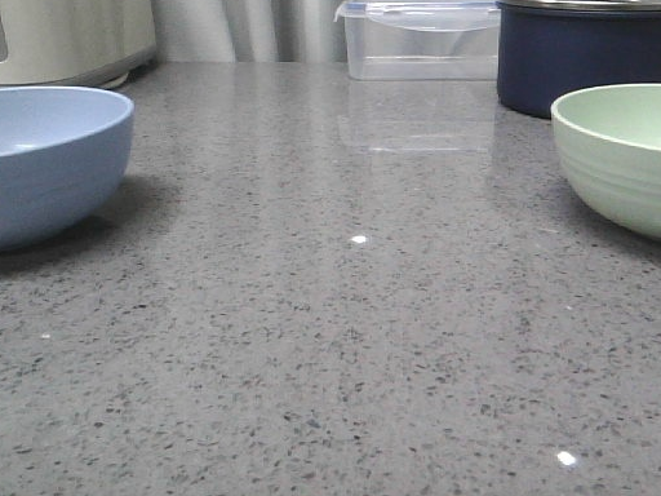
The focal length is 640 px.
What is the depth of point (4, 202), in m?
0.261
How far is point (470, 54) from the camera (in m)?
0.772
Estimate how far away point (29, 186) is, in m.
0.262
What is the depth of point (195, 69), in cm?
74.9
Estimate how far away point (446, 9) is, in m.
0.617
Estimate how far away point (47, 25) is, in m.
0.500
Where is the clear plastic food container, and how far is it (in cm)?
(433, 36), 81.6 cm
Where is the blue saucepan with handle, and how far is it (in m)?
(581, 30), 0.473 m
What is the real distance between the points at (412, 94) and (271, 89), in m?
0.212
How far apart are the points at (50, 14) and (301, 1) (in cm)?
32.4
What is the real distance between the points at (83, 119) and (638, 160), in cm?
30.0
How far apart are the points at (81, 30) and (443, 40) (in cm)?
42.7
